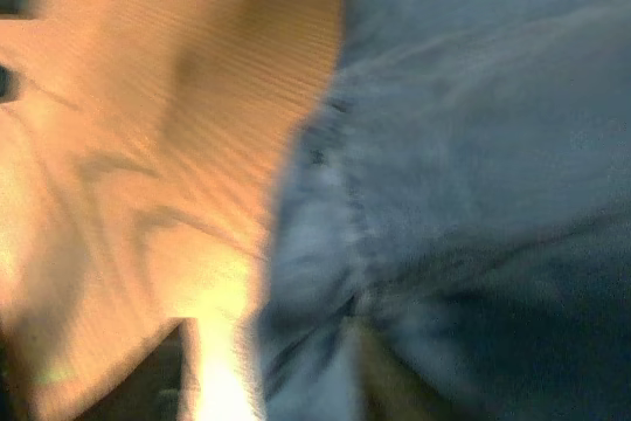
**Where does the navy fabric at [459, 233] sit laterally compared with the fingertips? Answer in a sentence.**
It comes to 0.078 m to the right.

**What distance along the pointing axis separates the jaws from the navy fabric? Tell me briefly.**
Estimated 0.064 m.

